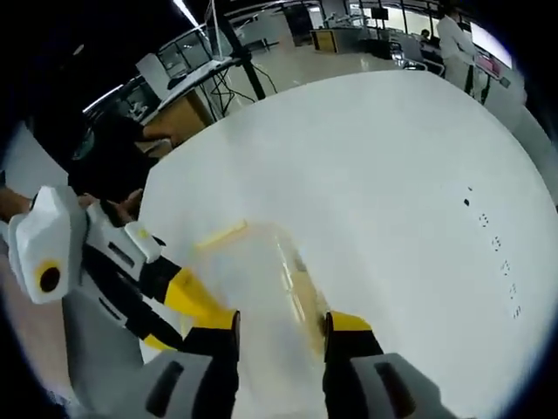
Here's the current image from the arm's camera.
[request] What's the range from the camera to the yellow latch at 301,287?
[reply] It's roughly 19.0 centimetres from the lens.
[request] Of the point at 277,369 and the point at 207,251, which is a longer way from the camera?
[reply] It's the point at 207,251.
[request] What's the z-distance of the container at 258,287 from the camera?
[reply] Roughly 20.2 centimetres from the viewpoint.
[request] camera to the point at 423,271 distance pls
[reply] Estimated at 15.5 centimetres.
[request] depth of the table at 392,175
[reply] Estimated at 21.8 centimetres.
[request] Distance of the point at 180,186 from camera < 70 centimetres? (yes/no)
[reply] yes
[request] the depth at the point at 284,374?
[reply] Close to 14.8 centimetres.
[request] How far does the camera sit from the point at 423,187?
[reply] 19.6 centimetres or so.
